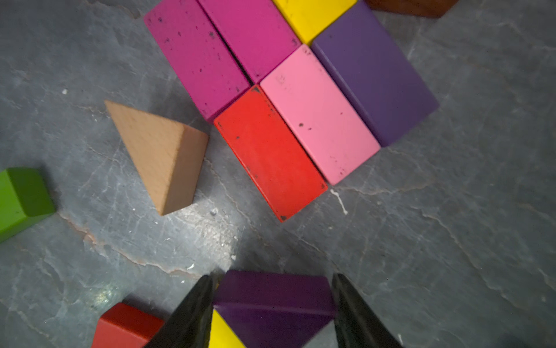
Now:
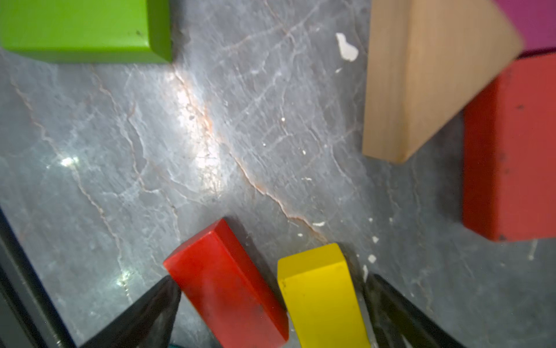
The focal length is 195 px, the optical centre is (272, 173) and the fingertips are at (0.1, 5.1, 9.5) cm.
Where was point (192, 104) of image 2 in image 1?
[77, 229]
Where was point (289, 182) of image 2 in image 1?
[157, 248]
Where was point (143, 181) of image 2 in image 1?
[66, 298]
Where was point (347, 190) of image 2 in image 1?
[195, 233]
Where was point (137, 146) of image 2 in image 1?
[55, 275]
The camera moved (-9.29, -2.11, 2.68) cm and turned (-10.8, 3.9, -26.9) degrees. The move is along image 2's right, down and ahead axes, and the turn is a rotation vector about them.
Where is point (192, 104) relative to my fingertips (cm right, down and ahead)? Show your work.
Match in image 1: (77, 229)
Lens distortion: small
Without the rotation = (77, 229) rotated by (10.8, -3.9, 26.9) degrees = (51, 91)
Parallax in x = 51 - 192 = -141 px
Pixels from centre = 51 - 272 = -221 px
Depth = (focal length * move right - pixels from centre * move ahead) / parallax = (195 * (-9.29) - (-221) * 2.68) / (-141) = (-1811.55 - (-592.28)) / (-141) = -1219.27 / (-141) = 8.6 cm
Right of the camera ~ -3.6 cm
Down from the camera ~ -2.9 cm
Offset = (right, down, depth) - fingertips = (-3.6, -2.9, 8.6) - (0.1, 5.1, 9.5) = (-3.7, -8.0, -0.9) cm
Between the fingers? no
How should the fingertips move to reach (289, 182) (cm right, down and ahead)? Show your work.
Match in image 1: (157, 248)
Lens distortion: small
Without the rotation = (157, 248) rotated by (10.8, -3.9, 26.9) degrees = (128, 149)
Parallax in x = 128 - 289 = -161 px
Pixels from centre = 128 - 272 = -144 px
Depth = (focal length * move right - pixels from centre * move ahead) / parallax = (195 * (-9.29) - (-144) * 2.68) / (-161) = (-1811.55 - (-385.92)) / (-161) = -1425.63 / (-161) = 8.9 cm
Right of the camera = (x - centre x) * depth / focal length = (289 - 272) * 8.9 / 195 = 0.8 cm
Down from the camera = (y - centre y) * depth / focal length = (182 - 173) * 8.9 / 195 = 0.4 cm
Offset = (right, down, depth) - fingertips = (0.8, 0.4, 8.9) - (0.1, 5.1, 9.5) = (0.7, -4.7, -0.6) cm
Between the fingers? no
